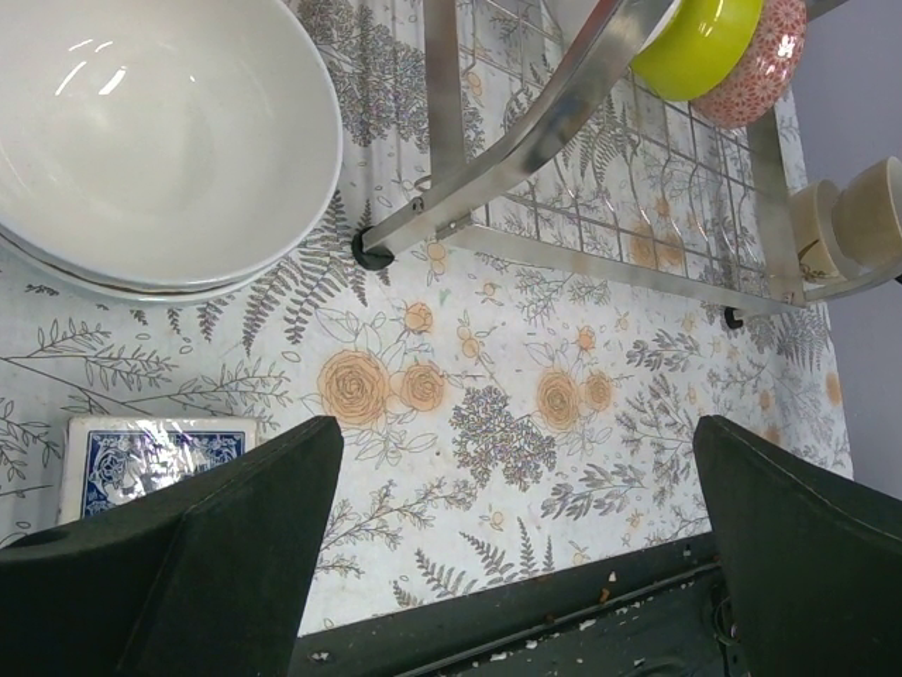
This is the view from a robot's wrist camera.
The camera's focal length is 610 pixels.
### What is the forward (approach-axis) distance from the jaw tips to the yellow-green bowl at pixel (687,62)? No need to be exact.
roughly 34 cm

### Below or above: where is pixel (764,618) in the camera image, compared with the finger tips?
below

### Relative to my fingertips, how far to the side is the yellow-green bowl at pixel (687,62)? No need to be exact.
11 cm right

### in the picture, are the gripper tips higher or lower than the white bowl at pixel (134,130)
lower

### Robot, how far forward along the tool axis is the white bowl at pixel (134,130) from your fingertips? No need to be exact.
roughly 12 cm

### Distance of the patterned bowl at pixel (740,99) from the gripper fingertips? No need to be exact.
roughly 41 cm

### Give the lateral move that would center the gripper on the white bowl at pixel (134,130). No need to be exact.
15 cm left

